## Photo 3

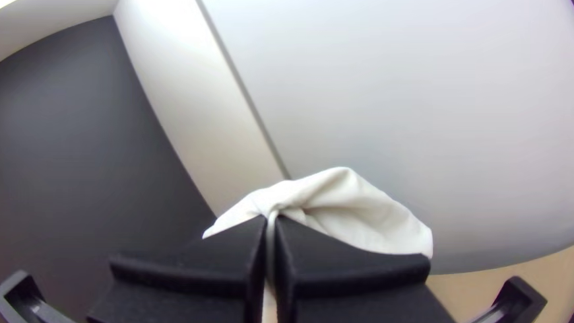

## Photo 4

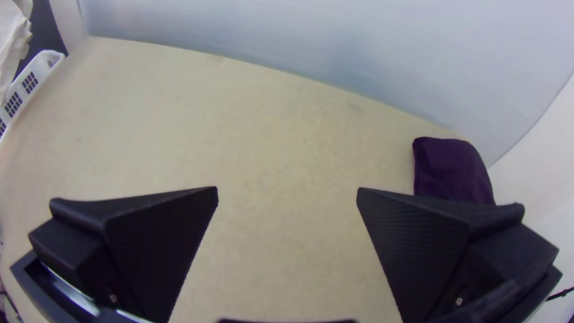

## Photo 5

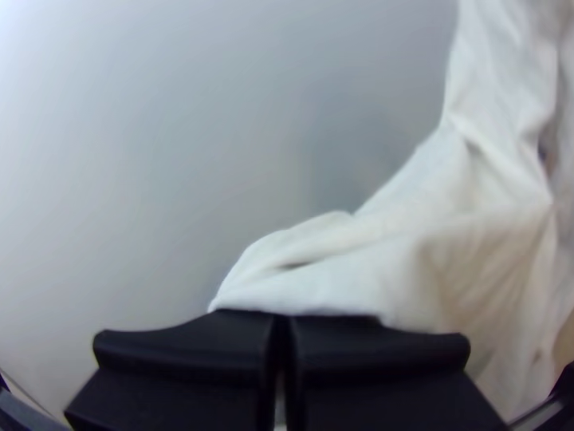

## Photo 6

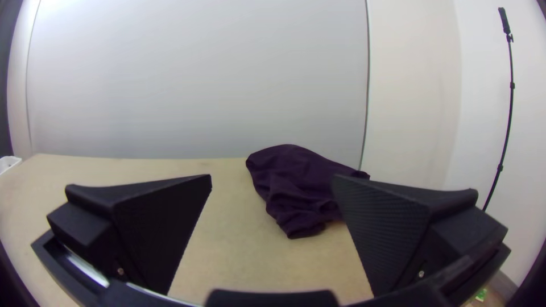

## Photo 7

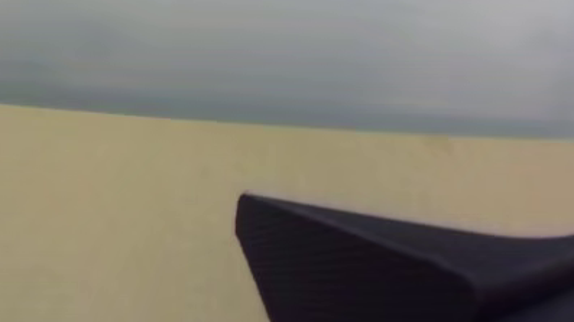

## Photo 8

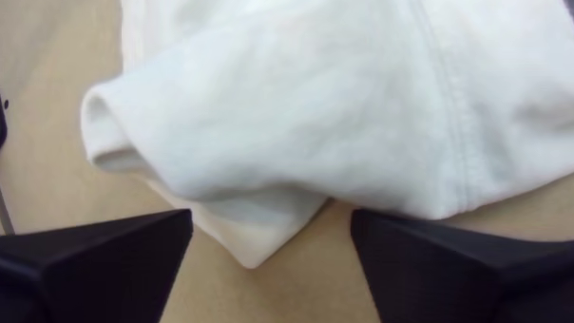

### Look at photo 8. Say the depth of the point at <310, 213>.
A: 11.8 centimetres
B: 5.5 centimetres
A

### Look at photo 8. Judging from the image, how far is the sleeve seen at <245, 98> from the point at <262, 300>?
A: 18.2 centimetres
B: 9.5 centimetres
B

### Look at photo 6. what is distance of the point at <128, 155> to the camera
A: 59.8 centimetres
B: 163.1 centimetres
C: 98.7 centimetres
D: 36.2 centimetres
A

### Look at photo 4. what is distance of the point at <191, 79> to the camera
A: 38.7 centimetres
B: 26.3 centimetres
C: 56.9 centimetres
A

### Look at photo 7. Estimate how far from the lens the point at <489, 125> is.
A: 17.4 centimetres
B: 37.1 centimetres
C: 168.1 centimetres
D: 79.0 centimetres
D

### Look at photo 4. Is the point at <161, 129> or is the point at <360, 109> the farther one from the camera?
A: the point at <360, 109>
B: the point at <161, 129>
A

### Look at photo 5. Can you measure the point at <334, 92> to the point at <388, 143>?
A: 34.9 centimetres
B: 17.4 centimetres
B

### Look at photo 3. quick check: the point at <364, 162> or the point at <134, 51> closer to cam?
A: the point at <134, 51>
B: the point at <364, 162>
B

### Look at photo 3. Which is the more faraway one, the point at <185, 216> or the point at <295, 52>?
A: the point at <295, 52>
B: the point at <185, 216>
B

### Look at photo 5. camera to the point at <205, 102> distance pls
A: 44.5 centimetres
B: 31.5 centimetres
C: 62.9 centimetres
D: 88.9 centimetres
A

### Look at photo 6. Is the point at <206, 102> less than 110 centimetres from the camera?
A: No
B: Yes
B

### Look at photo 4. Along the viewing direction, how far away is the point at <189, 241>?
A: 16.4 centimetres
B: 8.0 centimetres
B

